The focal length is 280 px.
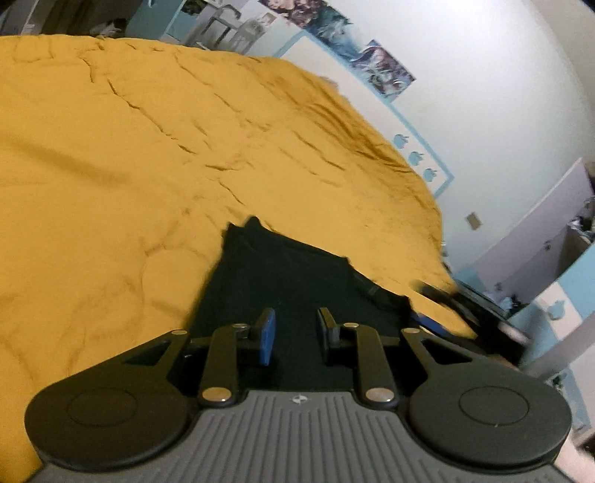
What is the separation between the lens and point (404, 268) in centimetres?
72.4

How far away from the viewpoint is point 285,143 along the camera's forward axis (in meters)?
0.73

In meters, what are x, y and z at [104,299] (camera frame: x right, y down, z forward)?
(-0.127, 0.035, 0.148)

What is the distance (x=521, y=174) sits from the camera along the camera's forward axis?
5.500 ft

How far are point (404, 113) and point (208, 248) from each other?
6.399 feet

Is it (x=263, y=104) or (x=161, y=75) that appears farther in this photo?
(x=263, y=104)

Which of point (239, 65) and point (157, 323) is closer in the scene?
point (157, 323)

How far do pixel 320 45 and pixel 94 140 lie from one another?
192.1 cm

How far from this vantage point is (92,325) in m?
0.13

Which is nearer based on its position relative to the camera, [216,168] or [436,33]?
[216,168]

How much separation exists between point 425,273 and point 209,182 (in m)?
0.81

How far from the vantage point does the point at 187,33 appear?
1.29 m

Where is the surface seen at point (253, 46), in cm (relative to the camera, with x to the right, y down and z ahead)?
(-31.7, -145.7, 162.5)

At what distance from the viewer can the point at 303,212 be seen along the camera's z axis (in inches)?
19.40

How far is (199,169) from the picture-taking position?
1.129ft

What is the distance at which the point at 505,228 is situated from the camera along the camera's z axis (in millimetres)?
1957

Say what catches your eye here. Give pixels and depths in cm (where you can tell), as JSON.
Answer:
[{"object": "small black garment", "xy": [298, 275]}, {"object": "mustard-yellow bed cover", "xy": [149, 156], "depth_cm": 28.3}]

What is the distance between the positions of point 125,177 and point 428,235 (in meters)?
1.60
